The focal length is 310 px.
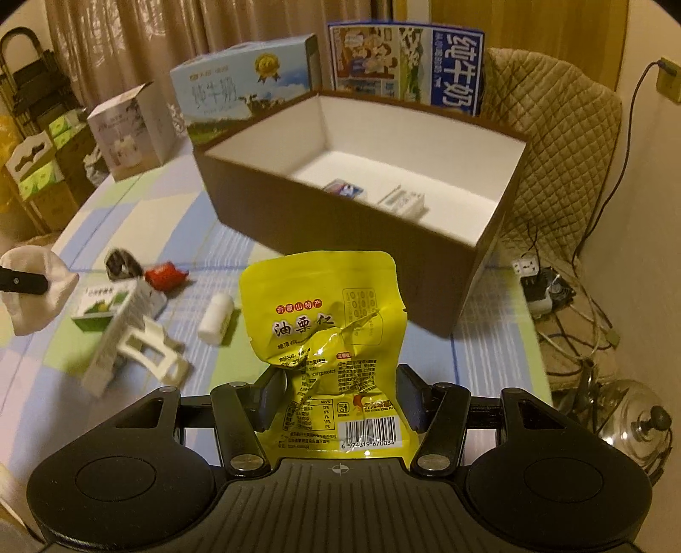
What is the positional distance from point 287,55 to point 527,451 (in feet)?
1.952

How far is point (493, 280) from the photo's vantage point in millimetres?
324

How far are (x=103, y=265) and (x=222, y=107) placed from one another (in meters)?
0.365

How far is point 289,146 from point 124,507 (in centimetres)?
50.5

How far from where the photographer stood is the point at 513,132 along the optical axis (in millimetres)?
314

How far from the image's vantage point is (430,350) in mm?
279

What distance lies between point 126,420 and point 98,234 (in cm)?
57.0

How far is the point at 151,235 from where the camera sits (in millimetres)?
428

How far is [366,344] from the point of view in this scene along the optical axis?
115 millimetres

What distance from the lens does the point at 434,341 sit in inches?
11.16

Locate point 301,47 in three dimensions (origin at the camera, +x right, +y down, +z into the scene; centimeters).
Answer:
(-6.5, -41.7, 41.6)

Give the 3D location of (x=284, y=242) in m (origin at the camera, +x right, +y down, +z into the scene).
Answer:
(-0.061, -0.057, 0.343)

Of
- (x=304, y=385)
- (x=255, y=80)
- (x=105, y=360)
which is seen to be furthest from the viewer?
(x=255, y=80)

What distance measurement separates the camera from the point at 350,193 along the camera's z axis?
0.384 m

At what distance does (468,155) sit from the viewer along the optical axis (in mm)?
378

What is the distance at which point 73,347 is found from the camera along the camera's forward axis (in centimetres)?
30.6

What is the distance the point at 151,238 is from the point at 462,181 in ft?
1.543

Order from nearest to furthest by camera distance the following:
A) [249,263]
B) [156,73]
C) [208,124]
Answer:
[249,263] → [208,124] → [156,73]

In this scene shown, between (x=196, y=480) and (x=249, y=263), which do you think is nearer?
(x=196, y=480)

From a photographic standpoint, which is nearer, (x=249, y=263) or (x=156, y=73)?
(x=249, y=263)

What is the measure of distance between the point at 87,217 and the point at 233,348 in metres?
0.521

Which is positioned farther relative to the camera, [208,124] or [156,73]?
[156,73]

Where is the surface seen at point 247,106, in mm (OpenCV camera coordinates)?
(-177, -356, 511)
